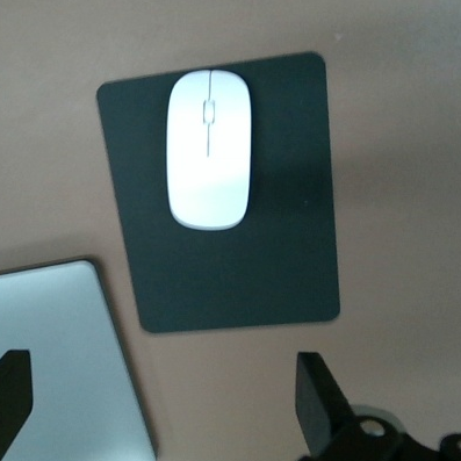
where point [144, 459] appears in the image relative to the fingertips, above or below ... Below.
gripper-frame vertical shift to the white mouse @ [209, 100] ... 0.120 m up.
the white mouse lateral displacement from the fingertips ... 0.022 m right.
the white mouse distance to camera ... 0.308 m.
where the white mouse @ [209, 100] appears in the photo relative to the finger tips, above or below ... Above.
